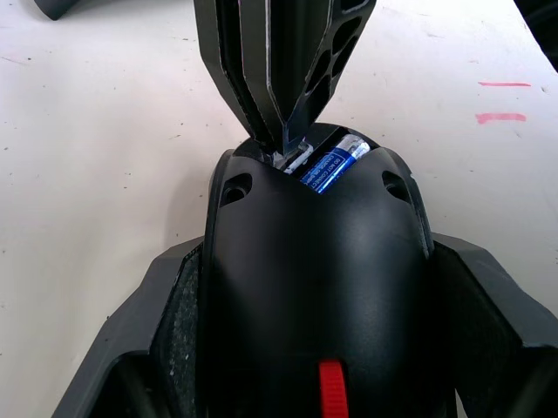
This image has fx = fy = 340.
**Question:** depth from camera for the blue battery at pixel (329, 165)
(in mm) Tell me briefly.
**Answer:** 99 mm or so.

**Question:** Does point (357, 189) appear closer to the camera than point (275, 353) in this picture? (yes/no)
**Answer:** no

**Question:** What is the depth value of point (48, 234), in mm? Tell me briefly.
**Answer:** The camera is 106 mm from point (48, 234).

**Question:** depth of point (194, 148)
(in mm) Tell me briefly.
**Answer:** Roughly 124 mm.

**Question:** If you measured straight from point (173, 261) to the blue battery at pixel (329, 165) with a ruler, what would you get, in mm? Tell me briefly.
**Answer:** About 51 mm apart.

